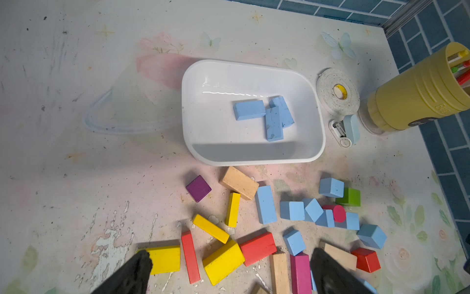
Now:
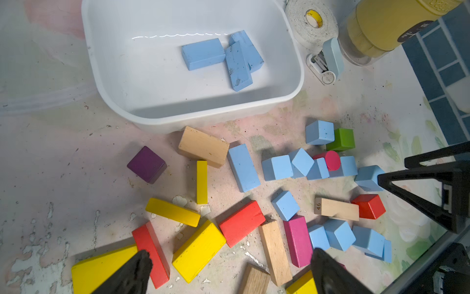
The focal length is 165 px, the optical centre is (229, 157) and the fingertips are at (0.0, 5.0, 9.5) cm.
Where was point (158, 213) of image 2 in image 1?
[200, 226]
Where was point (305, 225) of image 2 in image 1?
[308, 263]
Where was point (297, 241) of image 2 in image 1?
[300, 274]
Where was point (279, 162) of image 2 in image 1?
[294, 206]
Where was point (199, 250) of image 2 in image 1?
[224, 262]
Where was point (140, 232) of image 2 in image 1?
[186, 238]
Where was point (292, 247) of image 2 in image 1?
[294, 279]
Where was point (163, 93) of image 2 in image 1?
[215, 135]
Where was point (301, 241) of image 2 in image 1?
[303, 275]
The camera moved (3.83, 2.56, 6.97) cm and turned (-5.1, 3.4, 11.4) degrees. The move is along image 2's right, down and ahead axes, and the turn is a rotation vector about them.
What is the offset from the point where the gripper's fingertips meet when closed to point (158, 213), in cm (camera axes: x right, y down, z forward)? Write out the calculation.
In image 1: (200, 226)
Lens distortion: small
Without the rotation = (200, 226) rotated by (5.1, -3.4, -11.4) degrees = (204, 215)
Parallax in x = 204 - 158 = 46 px
Pixels from centre = 204 - 229 = -25 px
Depth = (focal length * move right - pixels from centre * move ahead) / parallax = (165 * 3.83 - (-25) * 6.97) / 46 = (631.95 - (-174.25)) / 46 = 806.2 / 46 = 17.5 cm
Right of the camera ~ -7.6 cm
Down from the camera ~ 5.5 cm
From the fingertips = (right, down, depth) - fingertips = (-7.6, 5.5, 17.5) - (0.0, 5.0, 9.5) = (-7.6, 0.5, 8.0) cm
Between the fingers? no
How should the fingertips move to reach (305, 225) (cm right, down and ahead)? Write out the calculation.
In image 1: (308, 263)
Lens distortion: small
Without the rotation = (308, 263) rotated by (5.1, -3.4, -11.4) degrees = (309, 226)
Parallax in x = 309 - 305 = 4 px, too small to triangulate
Depth by eye ~ 24.0 cm
Right of the camera ~ 11.0 cm
Down from the camera ~ 9.3 cm
From the fingertips = (right, down, depth) - fingertips = (11.0, 9.3, 24.0) - (0.0, 5.0, 9.5) = (11.0, 4.3, 14.5) cm
Between the fingers? no
